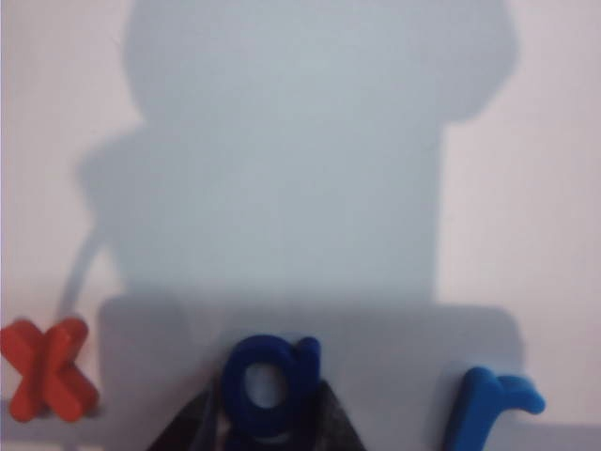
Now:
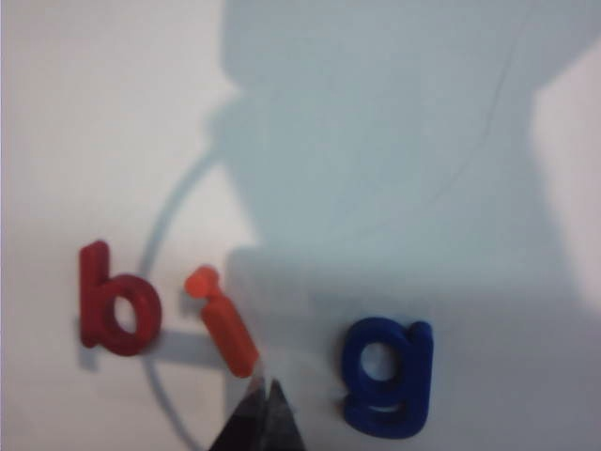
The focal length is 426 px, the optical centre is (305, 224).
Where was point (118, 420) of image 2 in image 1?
out of view
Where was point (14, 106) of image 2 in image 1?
out of view
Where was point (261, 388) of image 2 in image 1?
on the gripper
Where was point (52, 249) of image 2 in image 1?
out of view
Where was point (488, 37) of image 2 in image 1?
out of view
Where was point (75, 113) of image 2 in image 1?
out of view
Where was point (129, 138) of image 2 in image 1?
out of view
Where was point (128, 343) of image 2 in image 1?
out of view
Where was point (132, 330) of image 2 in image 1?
out of view
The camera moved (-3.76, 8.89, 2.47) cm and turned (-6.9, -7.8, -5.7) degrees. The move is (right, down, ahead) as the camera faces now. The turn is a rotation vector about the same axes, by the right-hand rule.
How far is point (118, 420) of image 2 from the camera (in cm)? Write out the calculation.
Same point in image 1: out of view, so can't triangulate
Estimated depth ≈ 13.8 cm
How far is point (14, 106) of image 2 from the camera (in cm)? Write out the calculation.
Same point in image 1: out of view, so can't triangulate
Estimated depth ≈ 11.8 cm
